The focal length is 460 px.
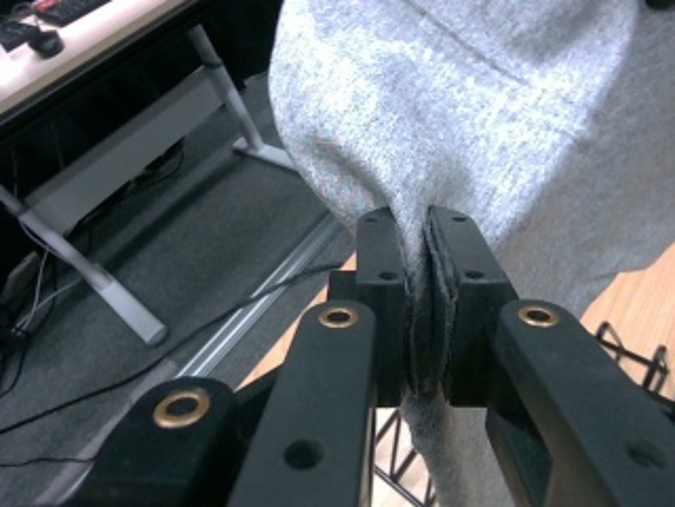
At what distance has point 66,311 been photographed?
1.63 meters

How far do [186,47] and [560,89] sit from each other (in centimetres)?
177.4

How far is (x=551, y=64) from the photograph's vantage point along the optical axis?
14.5 centimetres

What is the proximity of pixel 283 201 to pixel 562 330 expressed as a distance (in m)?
1.63

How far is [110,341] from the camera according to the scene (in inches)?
58.35

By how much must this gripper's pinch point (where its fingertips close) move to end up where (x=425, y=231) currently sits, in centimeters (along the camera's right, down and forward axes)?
(0.1, -0.7, -0.2)

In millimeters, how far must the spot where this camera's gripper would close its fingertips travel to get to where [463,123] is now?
50

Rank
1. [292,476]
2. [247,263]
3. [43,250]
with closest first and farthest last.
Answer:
1. [292,476]
2. [247,263]
3. [43,250]

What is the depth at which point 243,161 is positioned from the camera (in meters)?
1.92

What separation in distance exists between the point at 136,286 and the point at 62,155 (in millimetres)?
541

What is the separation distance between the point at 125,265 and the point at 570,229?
69.26 inches

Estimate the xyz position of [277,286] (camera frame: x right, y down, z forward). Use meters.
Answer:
(-0.179, 0.100, 1.420)

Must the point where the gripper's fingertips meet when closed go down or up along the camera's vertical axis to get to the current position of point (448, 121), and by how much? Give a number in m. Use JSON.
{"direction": "up", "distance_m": 0.041}

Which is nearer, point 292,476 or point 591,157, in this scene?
point 292,476

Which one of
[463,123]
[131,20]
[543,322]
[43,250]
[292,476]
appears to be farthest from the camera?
[43,250]

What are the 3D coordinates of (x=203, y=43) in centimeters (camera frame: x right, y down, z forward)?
(-44.7, -70.8, 158.6)

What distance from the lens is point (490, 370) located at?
0.273ft

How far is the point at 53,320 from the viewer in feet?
5.33

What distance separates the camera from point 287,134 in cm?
13.2

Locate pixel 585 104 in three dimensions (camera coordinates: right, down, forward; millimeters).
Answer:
(80, -48, 141)

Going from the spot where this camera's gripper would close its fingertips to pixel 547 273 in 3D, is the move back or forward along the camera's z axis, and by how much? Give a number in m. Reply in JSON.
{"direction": "forward", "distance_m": 0.052}

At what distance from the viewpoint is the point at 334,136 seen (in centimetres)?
11.8

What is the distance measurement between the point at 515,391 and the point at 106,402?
58.28 inches

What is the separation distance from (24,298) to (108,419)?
703mm

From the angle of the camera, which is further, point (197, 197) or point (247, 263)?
point (197, 197)

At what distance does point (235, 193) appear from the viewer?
1.79m

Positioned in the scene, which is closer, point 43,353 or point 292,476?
point 292,476
